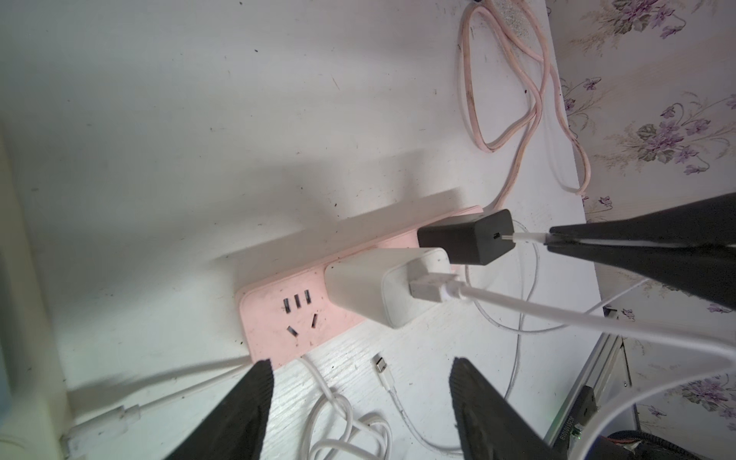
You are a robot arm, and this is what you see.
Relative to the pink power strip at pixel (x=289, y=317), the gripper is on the right.
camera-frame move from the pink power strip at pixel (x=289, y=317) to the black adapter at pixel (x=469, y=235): 109 millimetres to the right, 42 millimetres up and 21 millimetres forward
